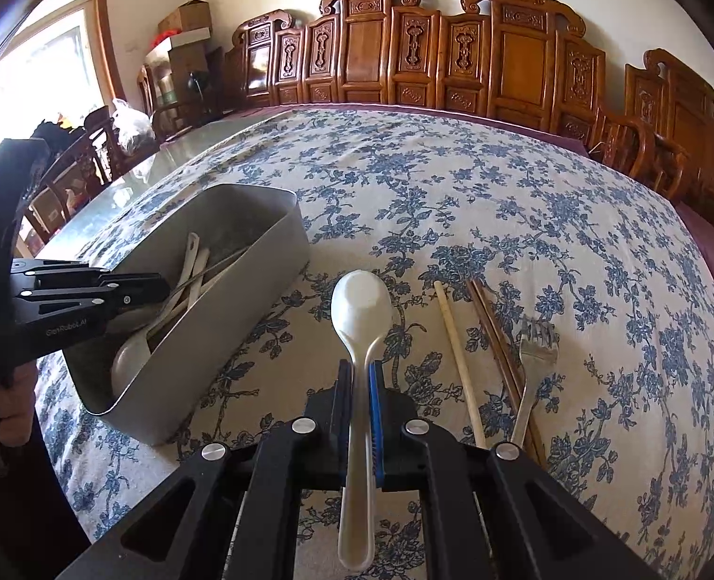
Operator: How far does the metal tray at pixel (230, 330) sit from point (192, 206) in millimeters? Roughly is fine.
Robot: approx. 143 mm
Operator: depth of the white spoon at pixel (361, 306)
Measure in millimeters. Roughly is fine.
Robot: approx. 136 mm
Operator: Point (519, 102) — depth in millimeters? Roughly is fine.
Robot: approx. 835 mm
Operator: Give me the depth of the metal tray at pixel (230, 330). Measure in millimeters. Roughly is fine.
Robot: approx. 172 mm
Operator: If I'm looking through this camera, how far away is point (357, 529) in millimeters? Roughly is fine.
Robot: approx. 67 mm
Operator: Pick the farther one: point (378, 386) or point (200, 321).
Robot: point (200, 321)
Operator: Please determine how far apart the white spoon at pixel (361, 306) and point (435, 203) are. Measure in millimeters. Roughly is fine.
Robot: approx. 194 mm
